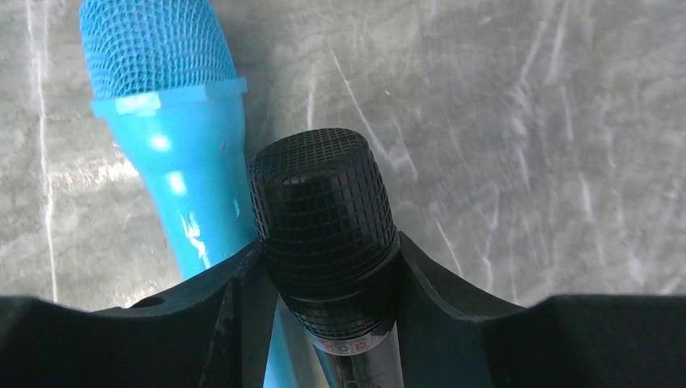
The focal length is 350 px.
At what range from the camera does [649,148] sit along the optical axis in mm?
170

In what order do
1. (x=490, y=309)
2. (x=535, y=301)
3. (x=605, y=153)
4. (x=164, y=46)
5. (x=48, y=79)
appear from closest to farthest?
(x=490, y=309) → (x=164, y=46) → (x=48, y=79) → (x=605, y=153) → (x=535, y=301)

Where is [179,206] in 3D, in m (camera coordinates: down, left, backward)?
(0.005, 0.058, -0.121)

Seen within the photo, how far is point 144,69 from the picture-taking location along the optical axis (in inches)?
4.00

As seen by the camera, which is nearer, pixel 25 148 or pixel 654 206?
pixel 25 148

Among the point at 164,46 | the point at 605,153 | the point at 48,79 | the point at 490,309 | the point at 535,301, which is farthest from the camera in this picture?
the point at 535,301

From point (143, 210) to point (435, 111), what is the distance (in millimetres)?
140

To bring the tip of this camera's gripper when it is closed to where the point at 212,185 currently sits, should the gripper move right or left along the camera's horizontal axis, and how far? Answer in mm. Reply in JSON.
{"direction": "left", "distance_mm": 42}

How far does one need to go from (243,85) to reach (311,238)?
6.3cm

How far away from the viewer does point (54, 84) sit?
0.468 ft

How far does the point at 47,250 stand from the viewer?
16.2 centimetres

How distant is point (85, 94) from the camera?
0.474 feet

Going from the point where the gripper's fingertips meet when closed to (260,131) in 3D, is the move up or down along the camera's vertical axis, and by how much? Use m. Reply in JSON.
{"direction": "up", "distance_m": 0.045}

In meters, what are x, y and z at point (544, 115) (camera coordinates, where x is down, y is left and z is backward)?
(-0.035, -0.090, -0.161)

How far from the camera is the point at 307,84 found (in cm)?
15.0

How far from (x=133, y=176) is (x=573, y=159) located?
0.20m

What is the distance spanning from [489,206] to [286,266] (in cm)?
11.3

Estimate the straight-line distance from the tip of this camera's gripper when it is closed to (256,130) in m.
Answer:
0.06

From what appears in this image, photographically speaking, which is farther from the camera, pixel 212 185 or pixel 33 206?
pixel 33 206

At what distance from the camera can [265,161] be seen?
4.05 inches

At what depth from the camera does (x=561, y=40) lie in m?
0.15

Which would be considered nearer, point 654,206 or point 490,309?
point 490,309

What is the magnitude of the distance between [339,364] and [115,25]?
5.11 inches

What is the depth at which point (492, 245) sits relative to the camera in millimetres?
178

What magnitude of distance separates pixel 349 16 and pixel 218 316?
0.12m

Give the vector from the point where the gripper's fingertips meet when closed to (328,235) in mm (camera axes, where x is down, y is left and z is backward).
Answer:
(-7, 0, 54)

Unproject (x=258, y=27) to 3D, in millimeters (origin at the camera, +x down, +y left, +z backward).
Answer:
(-67, 37, -142)
